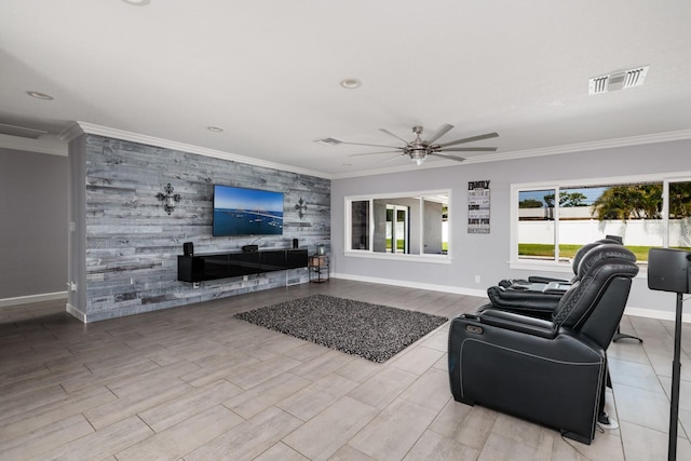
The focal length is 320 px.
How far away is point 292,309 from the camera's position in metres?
4.95

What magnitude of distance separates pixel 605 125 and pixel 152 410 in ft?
18.5

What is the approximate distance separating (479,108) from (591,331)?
253 centimetres

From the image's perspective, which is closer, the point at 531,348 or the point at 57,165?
the point at 531,348

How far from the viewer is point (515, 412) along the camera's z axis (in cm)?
216

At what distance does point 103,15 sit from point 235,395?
108 inches

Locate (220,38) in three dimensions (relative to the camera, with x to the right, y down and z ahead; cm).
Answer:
(-88, -136, 228)

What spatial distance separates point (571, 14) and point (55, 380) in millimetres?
4702

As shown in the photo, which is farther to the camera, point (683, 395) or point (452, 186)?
point (452, 186)

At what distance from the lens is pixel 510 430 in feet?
6.84

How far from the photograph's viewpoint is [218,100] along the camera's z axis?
340 centimetres

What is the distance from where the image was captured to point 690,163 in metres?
4.37

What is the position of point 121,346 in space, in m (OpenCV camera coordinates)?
(-2.43, 1.25, 3.49)

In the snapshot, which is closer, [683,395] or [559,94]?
[683,395]

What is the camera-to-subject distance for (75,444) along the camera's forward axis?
1.93 metres

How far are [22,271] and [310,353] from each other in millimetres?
5392

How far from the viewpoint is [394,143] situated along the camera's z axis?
5.00 meters

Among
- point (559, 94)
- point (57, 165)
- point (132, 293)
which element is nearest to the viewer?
point (559, 94)

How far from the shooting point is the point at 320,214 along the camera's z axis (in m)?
7.87

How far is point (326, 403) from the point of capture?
2.39m

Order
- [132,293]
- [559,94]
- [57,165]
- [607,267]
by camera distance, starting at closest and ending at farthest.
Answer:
[607,267] < [559,94] < [132,293] < [57,165]

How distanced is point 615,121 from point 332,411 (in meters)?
4.60

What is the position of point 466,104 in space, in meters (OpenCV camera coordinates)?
(1.30, -1.35, 3.45)
